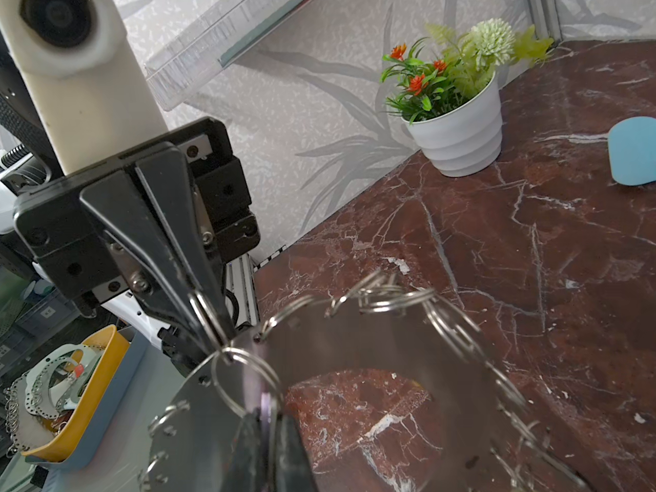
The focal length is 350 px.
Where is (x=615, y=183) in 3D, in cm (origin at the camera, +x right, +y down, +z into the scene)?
(31.4, -6.8, 45.5)

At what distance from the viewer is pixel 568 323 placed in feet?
1.232

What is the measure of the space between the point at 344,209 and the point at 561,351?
41.2 centimetres

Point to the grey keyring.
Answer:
(449,349)

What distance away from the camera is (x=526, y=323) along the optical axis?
0.393 m

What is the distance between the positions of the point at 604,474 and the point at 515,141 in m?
0.426

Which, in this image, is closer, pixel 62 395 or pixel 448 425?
pixel 448 425

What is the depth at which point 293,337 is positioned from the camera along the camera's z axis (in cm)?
10.8

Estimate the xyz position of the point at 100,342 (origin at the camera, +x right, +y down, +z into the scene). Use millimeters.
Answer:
(-514, 206, 707)

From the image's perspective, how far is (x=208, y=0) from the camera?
1.807ft

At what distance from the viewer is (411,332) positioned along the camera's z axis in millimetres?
114

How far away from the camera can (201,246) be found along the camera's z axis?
11.7 centimetres

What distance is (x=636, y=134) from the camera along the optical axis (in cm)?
45.9

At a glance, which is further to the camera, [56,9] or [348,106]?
[348,106]

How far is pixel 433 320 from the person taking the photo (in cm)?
11.3

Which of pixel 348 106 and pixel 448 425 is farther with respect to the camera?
pixel 348 106

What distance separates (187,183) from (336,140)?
636 mm

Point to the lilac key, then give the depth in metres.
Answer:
[265,416], 0.090 metres

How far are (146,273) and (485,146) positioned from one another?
0.527 meters
